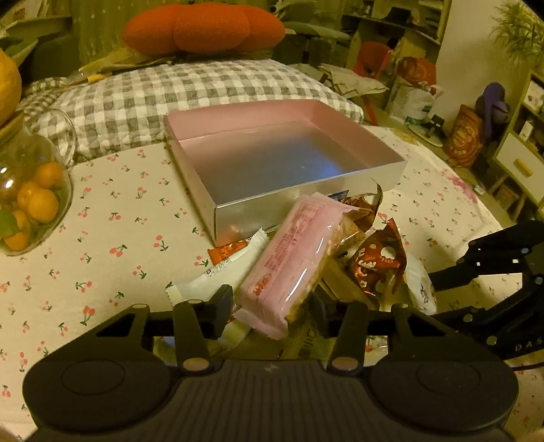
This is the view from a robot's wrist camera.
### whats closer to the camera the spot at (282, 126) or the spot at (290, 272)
the spot at (290, 272)

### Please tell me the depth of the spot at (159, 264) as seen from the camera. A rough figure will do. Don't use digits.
nineteen centimetres

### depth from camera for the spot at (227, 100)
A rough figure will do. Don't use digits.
thirty-three centimetres

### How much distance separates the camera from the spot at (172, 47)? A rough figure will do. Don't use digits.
thirty-six centimetres

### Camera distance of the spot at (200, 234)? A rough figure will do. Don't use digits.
twenty-two centimetres

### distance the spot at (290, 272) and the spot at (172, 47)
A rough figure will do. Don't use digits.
forty-seven centimetres

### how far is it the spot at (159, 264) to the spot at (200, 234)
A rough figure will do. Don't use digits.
five centimetres

